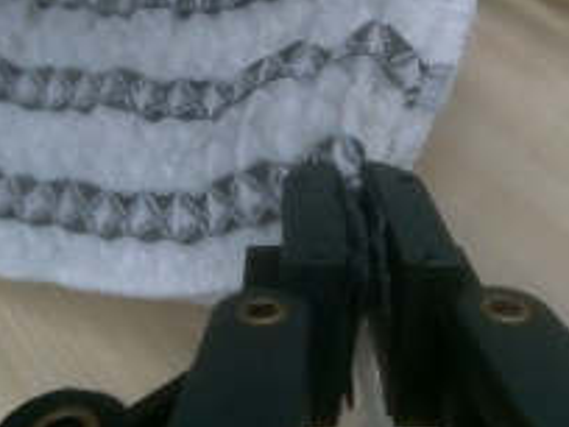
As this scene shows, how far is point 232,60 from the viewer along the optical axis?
0.152 metres

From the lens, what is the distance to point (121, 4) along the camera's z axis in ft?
0.576

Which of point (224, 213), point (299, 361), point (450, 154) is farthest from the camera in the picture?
point (450, 154)

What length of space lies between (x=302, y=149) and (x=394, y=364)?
53mm

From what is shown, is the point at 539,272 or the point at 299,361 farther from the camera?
the point at 539,272

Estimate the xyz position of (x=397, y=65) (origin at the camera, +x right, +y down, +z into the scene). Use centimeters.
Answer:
(2.2, -2.9, 11.9)

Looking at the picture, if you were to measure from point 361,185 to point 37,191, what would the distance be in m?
0.081

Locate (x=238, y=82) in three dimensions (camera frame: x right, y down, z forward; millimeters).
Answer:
(-11, -32, 145)

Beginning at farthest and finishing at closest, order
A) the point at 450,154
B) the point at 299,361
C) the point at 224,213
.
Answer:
the point at 450,154 → the point at 224,213 → the point at 299,361

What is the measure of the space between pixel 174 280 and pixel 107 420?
6.8 centimetres

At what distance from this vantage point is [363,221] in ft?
0.307

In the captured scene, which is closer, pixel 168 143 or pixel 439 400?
pixel 439 400

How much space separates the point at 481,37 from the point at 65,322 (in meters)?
0.141

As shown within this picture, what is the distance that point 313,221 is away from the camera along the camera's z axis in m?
0.086

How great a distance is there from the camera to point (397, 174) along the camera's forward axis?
0.098 meters

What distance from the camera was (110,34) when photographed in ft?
0.562

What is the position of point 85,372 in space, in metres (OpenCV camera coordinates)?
(-0.045, 0.036, 0.139)

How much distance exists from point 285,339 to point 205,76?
0.343ft

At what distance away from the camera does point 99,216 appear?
13.8cm

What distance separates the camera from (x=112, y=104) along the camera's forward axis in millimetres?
160

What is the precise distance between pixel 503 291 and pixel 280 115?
0.221 feet

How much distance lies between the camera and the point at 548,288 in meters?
0.146
